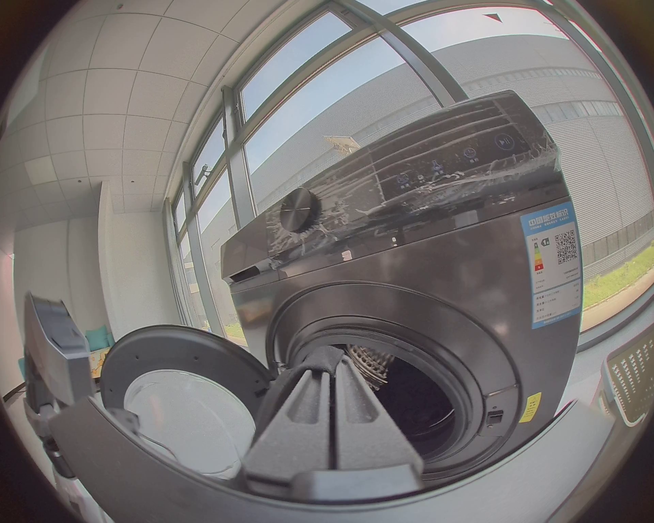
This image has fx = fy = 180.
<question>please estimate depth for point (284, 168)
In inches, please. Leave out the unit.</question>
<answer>43.1</answer>
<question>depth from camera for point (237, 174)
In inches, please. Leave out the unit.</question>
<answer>49.8</answer>
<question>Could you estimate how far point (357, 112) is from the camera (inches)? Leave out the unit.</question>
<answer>30.3</answer>
